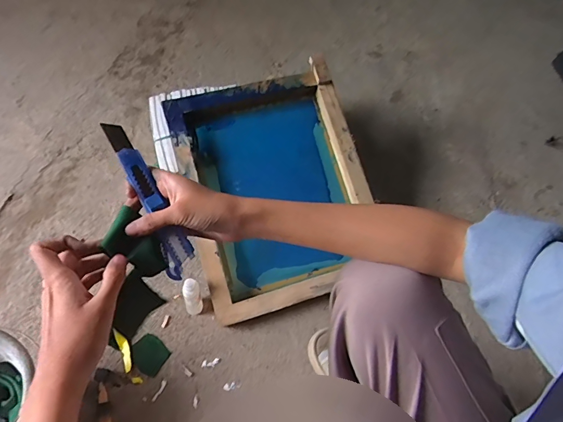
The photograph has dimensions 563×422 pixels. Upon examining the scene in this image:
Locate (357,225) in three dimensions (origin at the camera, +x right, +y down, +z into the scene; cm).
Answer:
(6.9, 1.3, 34.9)

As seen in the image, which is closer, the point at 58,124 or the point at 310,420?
the point at 310,420

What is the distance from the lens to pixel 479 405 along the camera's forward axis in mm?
348

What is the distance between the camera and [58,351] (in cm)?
27.9

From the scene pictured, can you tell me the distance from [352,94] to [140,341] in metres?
0.91

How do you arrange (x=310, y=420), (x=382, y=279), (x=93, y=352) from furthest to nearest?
1. (x=310, y=420)
2. (x=382, y=279)
3. (x=93, y=352)

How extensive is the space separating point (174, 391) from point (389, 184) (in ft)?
2.80

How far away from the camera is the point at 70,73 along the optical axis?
1.21m

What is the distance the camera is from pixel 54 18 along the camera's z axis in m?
1.40

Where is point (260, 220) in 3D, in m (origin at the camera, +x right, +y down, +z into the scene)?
(-0.019, 0.009, 0.360)

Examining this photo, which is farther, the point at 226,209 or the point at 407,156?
the point at 407,156

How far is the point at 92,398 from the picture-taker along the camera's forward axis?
65.6 cm

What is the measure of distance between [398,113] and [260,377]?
0.90 meters

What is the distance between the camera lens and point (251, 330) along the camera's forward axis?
742mm

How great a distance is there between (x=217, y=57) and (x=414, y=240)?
46.18 inches

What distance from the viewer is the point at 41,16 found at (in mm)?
1398

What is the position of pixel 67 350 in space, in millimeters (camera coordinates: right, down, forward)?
(-156, 102, 280)

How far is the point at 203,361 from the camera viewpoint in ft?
2.30

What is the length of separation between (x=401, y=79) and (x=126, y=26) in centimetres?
99.5

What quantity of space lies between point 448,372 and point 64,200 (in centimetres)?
87.0

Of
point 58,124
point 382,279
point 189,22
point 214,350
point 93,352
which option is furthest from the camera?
point 189,22

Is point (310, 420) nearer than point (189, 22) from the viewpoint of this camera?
Yes

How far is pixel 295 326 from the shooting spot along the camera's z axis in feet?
2.48
